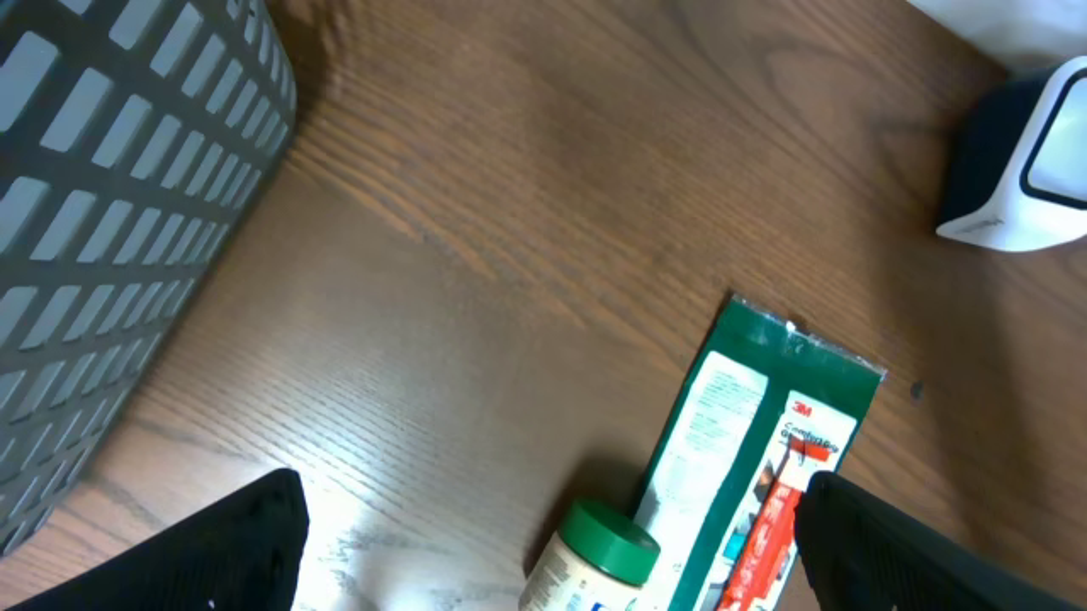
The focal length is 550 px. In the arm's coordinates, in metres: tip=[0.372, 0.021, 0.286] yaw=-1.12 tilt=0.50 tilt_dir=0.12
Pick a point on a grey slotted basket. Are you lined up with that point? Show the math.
Grey slotted basket: at (148, 94)
Where the gripper would land: (471, 360)
Gap right in the picture: about -0.119 m
Gap up in the picture: about 0.108 m
Picture right, in the arm's axes = (cos(yaw), sin(yaw)) = (cos(-1.12), sin(-1.12)) = (0.436, -0.900)
Picture up, in the arm's axes = (-sin(yaw), cos(yaw)) = (0.900, 0.436)
Move = gap right * picture right + gap up * picture up = -0.119 * (0.436, -0.900) + 0.108 * (0.900, 0.436) = (0.045, 0.154) m
Target = tip + move = (0.372, 0.021) + (0.045, 0.154) = (0.417, 0.175) m
Length of the move = sqrt(0.045^2 + 0.154^2) = 0.160 m
Lined up (within 0.02 m)? 0.160 >= 0.02, so no
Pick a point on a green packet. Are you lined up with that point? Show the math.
Green packet: at (778, 387)
Where the gripper would land: (471, 360)
Gap right in the picture: about 0.227 m
Gap up in the picture: about -0.021 m
Picture right, in the arm's axes = (cos(yaw), sin(yaw)) = (cos(-1.12), sin(-1.12)) = (0.436, -0.900)
Picture up, in the arm's axes = (-sin(yaw), cos(yaw)) = (0.900, 0.436)
Move = gap right * picture right + gap up * picture up = 0.227 * (0.436, -0.900) + (-0.021) * (0.900, 0.436) = (0.080, -0.213) m
Target = tip + move = (0.372, 0.021) + (0.080, -0.213) = (0.452, -0.192) m
Length of the move = sqrt(0.080^2 + (-0.213)^2) = 0.228 m
Lined up (within 0.02 m)? 0.228 >= 0.02, so no
